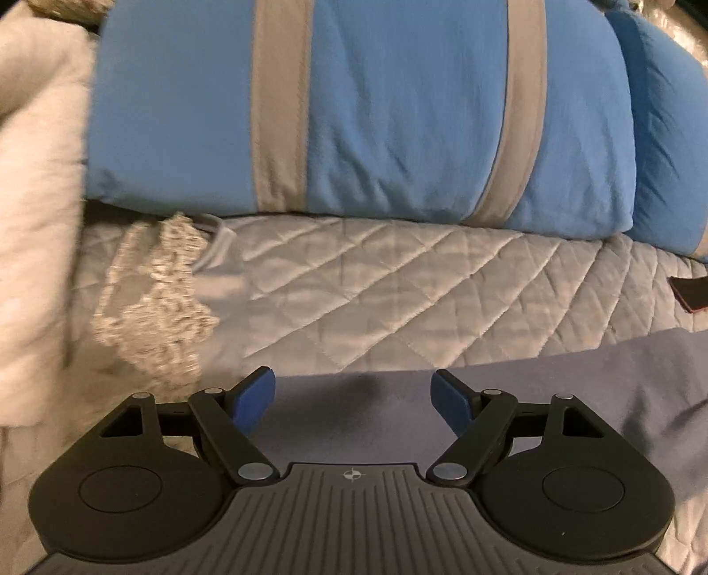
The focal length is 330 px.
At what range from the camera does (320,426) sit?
0.588ft

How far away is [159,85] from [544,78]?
12.87 inches

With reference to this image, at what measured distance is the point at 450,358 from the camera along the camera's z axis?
21.3 centimetres

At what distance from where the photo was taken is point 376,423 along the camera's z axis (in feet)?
0.595

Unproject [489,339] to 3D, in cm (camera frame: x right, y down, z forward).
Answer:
(9.9, 3.0, 22.3)

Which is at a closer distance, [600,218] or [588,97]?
[588,97]

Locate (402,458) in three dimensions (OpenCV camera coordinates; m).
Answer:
(0.028, 0.088, 0.166)

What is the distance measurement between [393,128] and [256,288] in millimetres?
164

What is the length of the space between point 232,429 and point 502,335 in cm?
20.5

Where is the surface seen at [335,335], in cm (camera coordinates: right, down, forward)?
(-1.1, 2.5, 22.3)

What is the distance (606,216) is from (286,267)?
344 mm

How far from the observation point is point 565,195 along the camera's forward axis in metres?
0.270

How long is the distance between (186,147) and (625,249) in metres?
0.468

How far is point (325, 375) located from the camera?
0.202 m

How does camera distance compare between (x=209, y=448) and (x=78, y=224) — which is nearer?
(x=209, y=448)

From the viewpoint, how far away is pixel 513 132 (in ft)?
0.776

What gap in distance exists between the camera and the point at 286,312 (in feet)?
0.767

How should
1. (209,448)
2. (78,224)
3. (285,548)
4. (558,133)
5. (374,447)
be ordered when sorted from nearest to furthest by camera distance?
(285,548), (209,448), (374,447), (78,224), (558,133)

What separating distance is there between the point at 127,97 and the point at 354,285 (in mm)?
246

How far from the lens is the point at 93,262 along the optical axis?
0.235 metres

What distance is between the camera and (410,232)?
293mm

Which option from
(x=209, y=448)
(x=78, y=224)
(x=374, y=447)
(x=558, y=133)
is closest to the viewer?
(x=209, y=448)

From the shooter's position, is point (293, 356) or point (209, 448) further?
point (293, 356)
